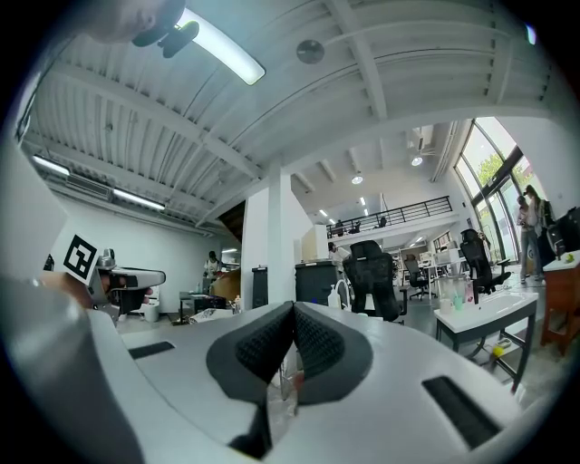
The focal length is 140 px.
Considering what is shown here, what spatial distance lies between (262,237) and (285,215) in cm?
104.9

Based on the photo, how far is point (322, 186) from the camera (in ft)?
26.213

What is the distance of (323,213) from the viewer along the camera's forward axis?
8142 millimetres

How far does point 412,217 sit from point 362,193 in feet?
9.447

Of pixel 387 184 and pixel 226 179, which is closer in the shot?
pixel 226 179

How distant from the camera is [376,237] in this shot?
615.6 centimetres

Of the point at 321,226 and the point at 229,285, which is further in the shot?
the point at 321,226

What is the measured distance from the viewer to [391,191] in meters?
6.054

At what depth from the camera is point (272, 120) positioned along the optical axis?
1.376m

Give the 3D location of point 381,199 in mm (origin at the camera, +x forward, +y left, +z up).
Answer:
(6485, -4747, 1817)

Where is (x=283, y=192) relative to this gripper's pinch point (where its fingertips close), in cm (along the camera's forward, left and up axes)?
(165.8, 12.6, 59.8)

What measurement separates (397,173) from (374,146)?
199.8cm

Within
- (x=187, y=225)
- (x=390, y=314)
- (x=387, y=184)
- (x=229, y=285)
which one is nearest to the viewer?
(x=390, y=314)

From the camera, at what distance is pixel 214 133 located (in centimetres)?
143.0

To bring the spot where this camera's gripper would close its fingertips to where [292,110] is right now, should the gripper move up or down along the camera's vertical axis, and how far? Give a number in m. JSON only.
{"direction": "up", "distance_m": 1.483}

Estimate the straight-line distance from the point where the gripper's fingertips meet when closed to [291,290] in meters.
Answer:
1.511

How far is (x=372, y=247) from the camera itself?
121.8 centimetres

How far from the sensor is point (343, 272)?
5.631 ft

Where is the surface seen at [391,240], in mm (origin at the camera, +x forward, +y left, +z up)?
(6116, -5036, -352)

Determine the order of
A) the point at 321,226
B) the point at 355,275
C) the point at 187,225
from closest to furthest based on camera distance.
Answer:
the point at 355,275 → the point at 321,226 → the point at 187,225

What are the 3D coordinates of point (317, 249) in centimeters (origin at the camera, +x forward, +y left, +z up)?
(268.4, -48.4, -31.8)

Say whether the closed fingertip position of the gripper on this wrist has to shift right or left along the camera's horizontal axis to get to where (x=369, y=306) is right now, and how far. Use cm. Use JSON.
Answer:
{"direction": "right", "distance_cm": 74.4}

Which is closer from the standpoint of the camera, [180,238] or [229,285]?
[229,285]

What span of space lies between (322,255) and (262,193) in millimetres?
1761

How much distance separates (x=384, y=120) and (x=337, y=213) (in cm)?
689.5

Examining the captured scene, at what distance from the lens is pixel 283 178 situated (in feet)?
6.006

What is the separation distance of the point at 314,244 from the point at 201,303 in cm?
225.0
